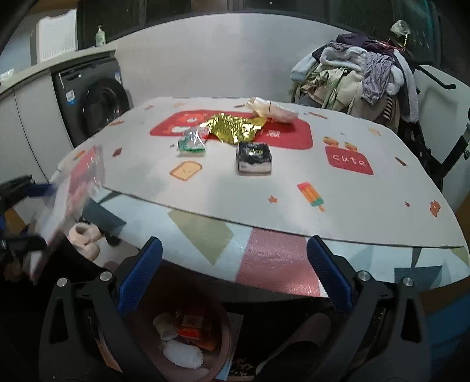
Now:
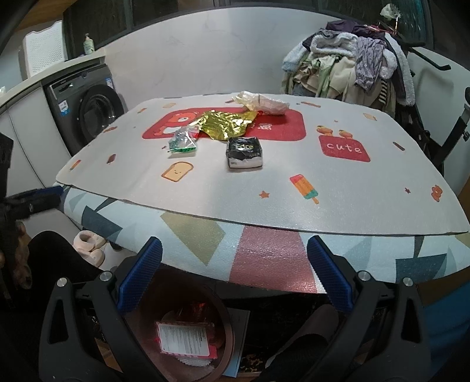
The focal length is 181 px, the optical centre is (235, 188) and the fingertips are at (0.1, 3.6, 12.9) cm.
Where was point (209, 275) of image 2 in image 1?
[216, 275]
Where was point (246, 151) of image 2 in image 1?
[256, 156]
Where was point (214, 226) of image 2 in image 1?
[223, 227]
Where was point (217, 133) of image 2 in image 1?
[226, 136]
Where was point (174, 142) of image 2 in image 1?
[183, 141]
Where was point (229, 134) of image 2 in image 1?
[239, 138]
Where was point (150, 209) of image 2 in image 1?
[157, 205]
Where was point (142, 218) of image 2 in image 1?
[148, 214]
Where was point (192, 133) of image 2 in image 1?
[201, 134]
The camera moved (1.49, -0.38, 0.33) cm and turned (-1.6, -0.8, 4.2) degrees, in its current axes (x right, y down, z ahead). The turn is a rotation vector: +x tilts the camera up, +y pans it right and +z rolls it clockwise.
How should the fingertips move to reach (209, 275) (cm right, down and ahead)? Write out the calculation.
Same point in image 1: (216, 275)
Lens distortion: small
Corrected for the turn = (216, 275) rotated by (1.6, 0.8, -4.2) degrees = (225, 270)
Shift in x = 225 − 209 = 16 px
Pixels from centre = 225 − 235 = -10 px
Depth = (focal length × move right − pixels from centre × move ahead) / shift = (181 × 1.49 − (-10) × 0.33) / 16 = (269.69 − (-3.3)) / 16 = 272.99 / 16 = 17.1 cm
Right of the camera ≈ -2.6 cm
Down from the camera ≈ 9.0 cm
From the fingertips = (right, down, depth) − fingertips = (-2.6, 9.0, 17.1) − (0.1, 3.6, 12.9) = (-2.7, 5.4, 4.2) cm
If I closed now, would that point be between the fingertips? no
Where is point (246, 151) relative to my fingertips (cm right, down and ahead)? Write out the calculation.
Same point in image 1: (256, 156)
Lens distortion: small
Corrected for the turn = (256, 156) rotated by (1.6, 0.8, -4.2) degrees = (256, 149)
Shift in x = 256 − 246 = 10 px
Pixels from centre = 256 − 235 = 21 px
Depth = (focal length × move right − pixels from centre × move ahead) / shift = (181 × 1.49 − 21 × 0.33) / 10 = (269.69 − 6.93) / 10 = 262.76 / 10 = 26.3 cm
Right of the camera = (x − centre x) × depth / focal length = (246 − 235) × 26.3 / 181 = 1.6 cm
Down from the camera = (y − centre y) × depth / focal length = (151 − 188) × 26.3 / 181 = -5.4 cm
From the fingertips = (right, down, depth) − fingertips = (1.6, -5.4, 26.3) − (0.1, 3.6, 12.9) = (1.5, -9.0, 13.4) cm
If I closed now, would that point be between the fingertips? no
